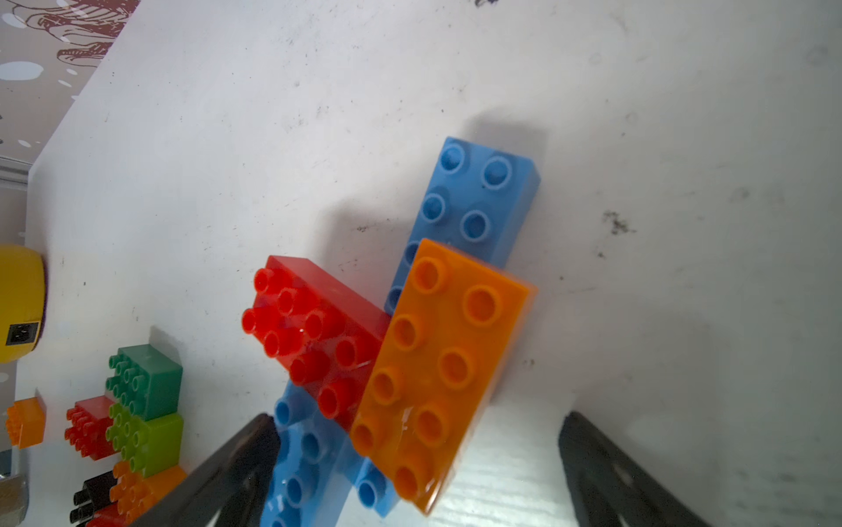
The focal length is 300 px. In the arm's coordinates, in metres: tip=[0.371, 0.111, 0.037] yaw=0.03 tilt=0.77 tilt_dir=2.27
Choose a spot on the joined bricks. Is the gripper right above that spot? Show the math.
Joined bricks: at (437, 366)
Where the gripper would land: (420, 429)
Error right in the image ≈ 0.013 m
Error up in the image ≈ 0.023 m
Image right, in the arm's axes = (cos(yaw), sin(yaw)) = (cos(0.03), sin(0.03)) = (1.000, 0.030)
Image up, in the arm's axes = (-sin(yaw), cos(yaw)) = (-0.030, 1.000)
Move = error right * image right + error up * image up = 0.013 * (1.000, 0.030) + 0.023 * (-0.030, 1.000) = (0.012, 0.023) m
Goal = tip + move = (0.371, 0.111) + (0.012, 0.023) = (0.383, 0.134) m
Length of the move = sqrt(0.012^2 + 0.023^2) = 0.026 m
Lined up (within 0.02 m)? 0.026 >= 0.02, so no
